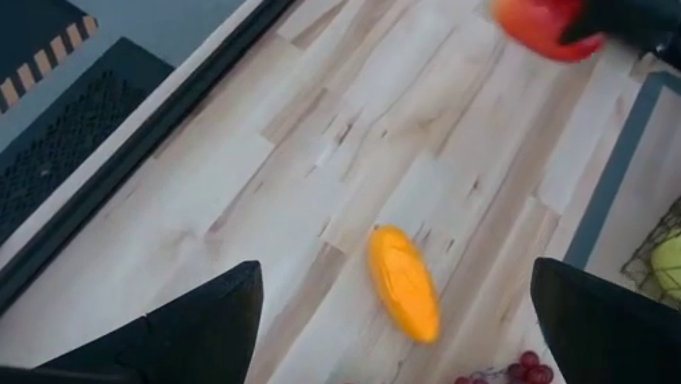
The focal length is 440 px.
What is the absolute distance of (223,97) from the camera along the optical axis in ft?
1.61

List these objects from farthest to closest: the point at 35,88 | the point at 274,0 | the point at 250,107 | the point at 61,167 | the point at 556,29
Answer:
1. the point at 35,88
2. the point at 61,167
3. the point at 274,0
4. the point at 250,107
5. the point at 556,29

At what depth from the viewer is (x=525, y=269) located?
0.47 metres

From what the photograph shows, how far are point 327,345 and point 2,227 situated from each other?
0.58m

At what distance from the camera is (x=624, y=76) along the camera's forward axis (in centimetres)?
57.7

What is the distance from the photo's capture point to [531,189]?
1.647 ft

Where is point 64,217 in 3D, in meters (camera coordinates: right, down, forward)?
(-0.257, 0.024, 0.415)

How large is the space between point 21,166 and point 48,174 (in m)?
0.04

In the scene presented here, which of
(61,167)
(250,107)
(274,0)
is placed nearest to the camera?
(250,107)

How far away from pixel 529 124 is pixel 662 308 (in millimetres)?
501

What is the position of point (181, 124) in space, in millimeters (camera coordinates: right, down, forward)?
(-169, -72, 475)

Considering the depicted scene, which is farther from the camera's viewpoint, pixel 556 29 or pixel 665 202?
pixel 665 202

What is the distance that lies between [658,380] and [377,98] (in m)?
0.47

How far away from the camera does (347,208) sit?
46.7 cm

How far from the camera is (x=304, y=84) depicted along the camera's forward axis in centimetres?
51.1

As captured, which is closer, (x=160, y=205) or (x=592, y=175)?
(x=160, y=205)

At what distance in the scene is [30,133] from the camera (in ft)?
2.44

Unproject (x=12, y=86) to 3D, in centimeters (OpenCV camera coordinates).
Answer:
(-100.6, -32.4, 138.5)

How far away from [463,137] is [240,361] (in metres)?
0.46

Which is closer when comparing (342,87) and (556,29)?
(556,29)

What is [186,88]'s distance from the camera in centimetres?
47.7

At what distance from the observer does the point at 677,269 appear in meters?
0.43

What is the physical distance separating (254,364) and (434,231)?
225mm
